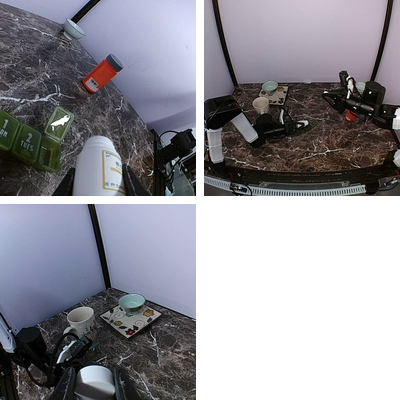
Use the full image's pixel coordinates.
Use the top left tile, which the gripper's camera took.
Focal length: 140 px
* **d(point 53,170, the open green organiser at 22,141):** 4.5 centimeters
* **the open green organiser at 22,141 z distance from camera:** 12.5 centimeters
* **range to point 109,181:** 6.7 centimeters
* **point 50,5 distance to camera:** 50.0 centimeters
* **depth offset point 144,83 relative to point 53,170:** 51.9 centimeters
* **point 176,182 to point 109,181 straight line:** 59.2 centimeters
